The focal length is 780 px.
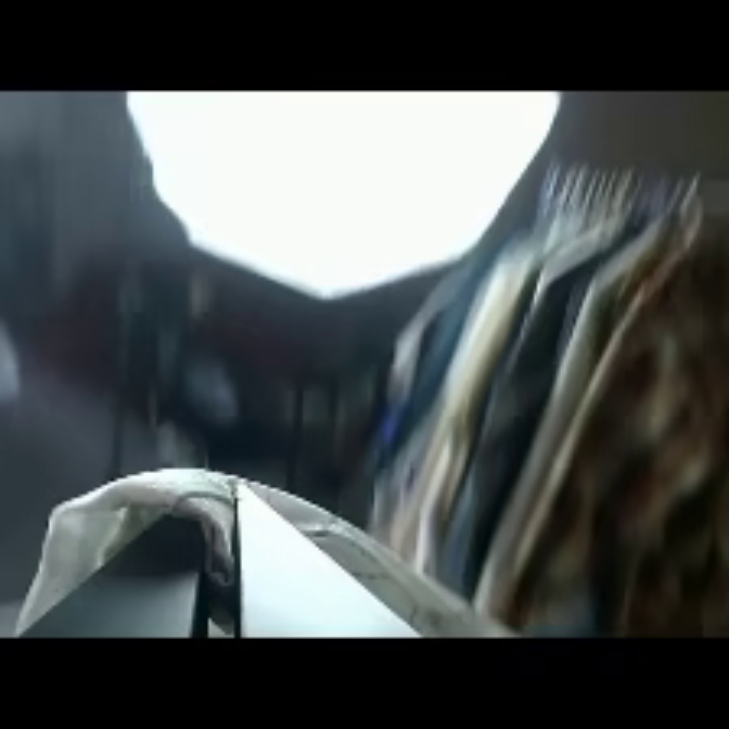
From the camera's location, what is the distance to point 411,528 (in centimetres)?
120.4

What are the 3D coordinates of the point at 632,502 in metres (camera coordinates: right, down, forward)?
(0.408, 0.171, 1.074)

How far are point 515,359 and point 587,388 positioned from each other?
123 millimetres

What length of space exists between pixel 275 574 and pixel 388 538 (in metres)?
1.156

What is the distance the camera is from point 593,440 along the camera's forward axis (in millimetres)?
1037

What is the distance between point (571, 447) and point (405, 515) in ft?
1.017

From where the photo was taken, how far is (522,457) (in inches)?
42.13

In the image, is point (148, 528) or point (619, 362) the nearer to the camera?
point (148, 528)

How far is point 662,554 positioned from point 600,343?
1.023 feet

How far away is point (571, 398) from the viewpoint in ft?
3.426

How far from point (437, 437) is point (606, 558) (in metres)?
0.300

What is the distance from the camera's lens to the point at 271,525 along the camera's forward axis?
138mm

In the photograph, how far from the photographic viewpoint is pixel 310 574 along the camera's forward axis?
4.64 inches

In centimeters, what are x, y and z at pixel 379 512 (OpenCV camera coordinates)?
(7.0, 22.1, 129.0)

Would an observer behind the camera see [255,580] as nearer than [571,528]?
Yes

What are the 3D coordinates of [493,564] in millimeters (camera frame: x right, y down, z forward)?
(212, 252, 1058)

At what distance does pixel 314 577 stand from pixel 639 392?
39.93 inches

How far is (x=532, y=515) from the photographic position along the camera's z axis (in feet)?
3.358

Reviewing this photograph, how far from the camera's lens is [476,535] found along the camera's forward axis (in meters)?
1.084

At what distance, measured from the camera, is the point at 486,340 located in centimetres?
117.7
